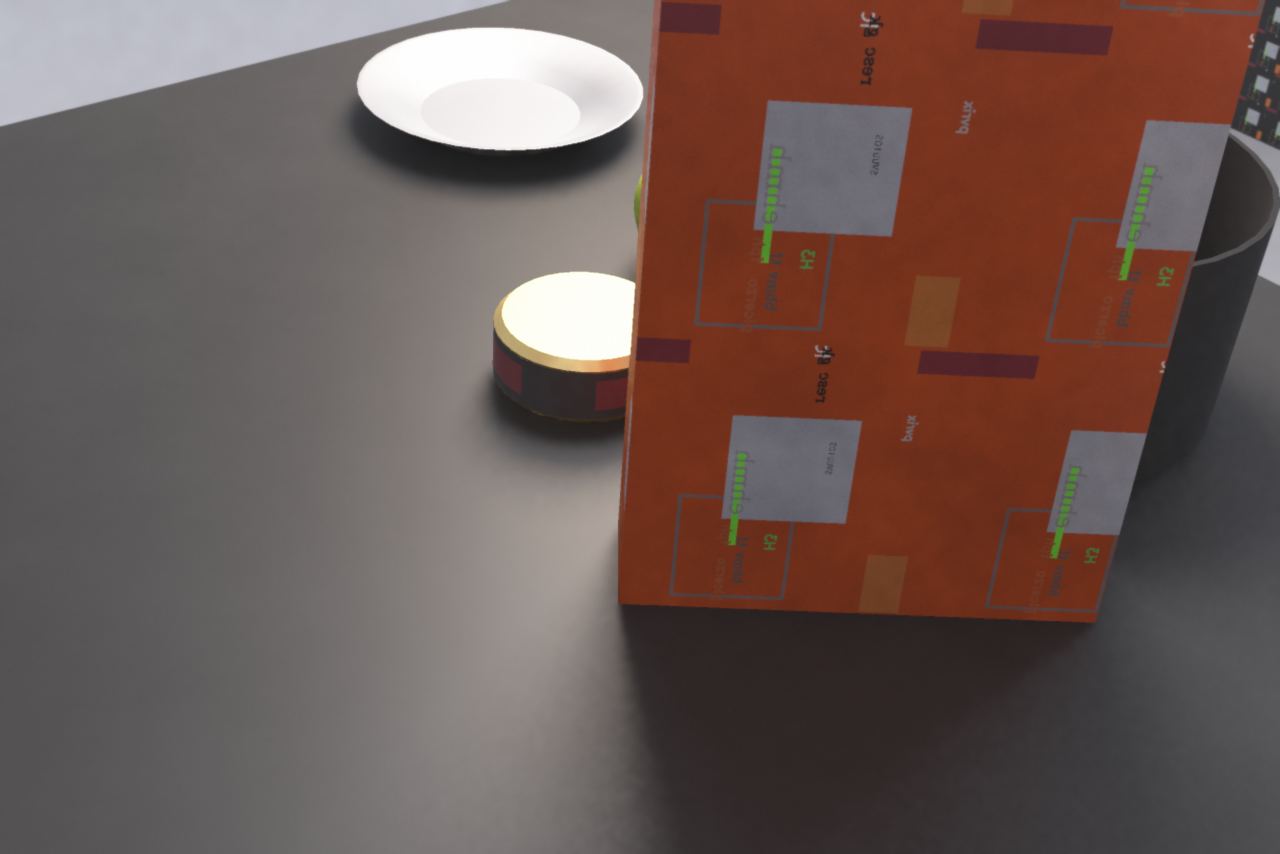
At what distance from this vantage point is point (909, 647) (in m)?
0.725

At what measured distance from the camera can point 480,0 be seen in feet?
10.949

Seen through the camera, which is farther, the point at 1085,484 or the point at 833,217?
the point at 1085,484

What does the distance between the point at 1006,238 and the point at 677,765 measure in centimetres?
22.4

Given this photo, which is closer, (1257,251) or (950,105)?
(950,105)

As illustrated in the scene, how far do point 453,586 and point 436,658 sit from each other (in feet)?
0.142

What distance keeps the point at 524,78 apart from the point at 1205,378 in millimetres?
492

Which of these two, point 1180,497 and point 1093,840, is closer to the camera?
point 1093,840

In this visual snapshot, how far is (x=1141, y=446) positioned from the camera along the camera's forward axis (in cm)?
69.1

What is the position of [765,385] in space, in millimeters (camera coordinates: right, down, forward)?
(47, -15, 673)

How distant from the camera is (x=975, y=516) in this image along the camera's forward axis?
2.330 feet

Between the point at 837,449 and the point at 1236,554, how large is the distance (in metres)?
0.212

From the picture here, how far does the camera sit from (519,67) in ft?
3.716

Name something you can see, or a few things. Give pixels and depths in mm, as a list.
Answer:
- plate (499, 90): 1113 mm

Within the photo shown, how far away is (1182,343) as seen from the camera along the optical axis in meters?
0.784

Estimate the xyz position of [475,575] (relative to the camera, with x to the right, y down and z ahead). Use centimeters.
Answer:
(-6.7, 6.1, 74.4)

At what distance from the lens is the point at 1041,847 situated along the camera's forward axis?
64.2cm

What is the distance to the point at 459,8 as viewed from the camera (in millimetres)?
3301
